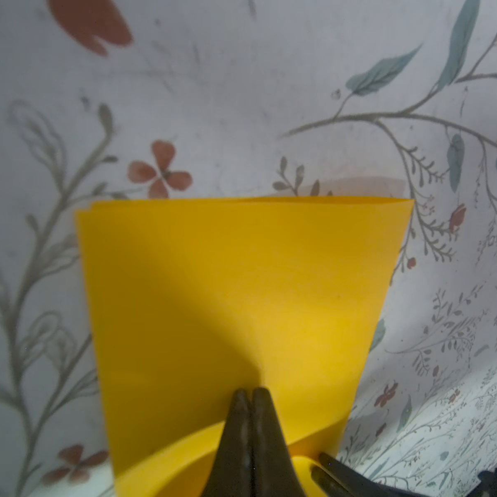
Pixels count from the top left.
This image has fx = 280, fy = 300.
> Move the jaws to point at the yellow paper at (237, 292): how far each way (millimetres)? Positive means right and up.
-4, 42
